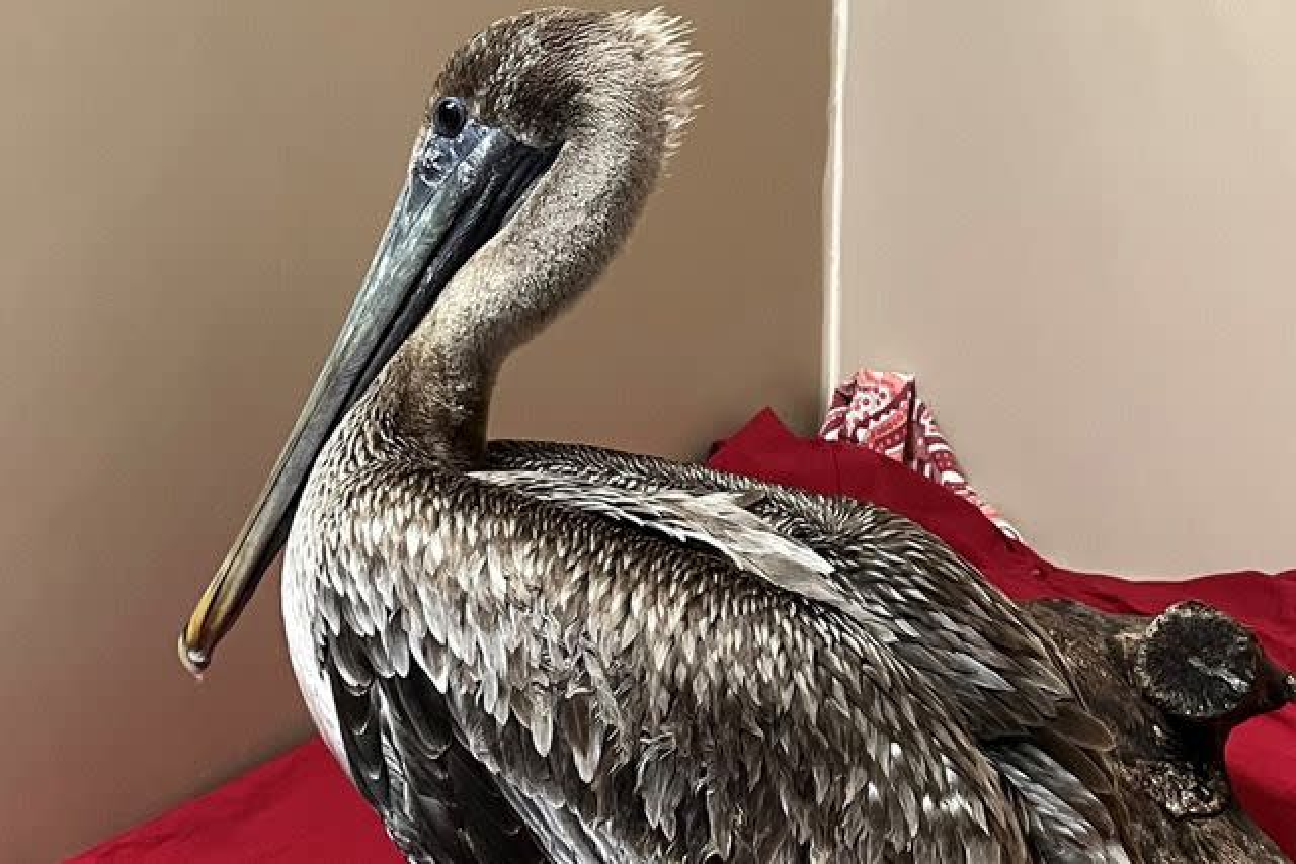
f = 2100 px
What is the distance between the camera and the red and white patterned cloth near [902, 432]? It's 127.6 centimeters away.
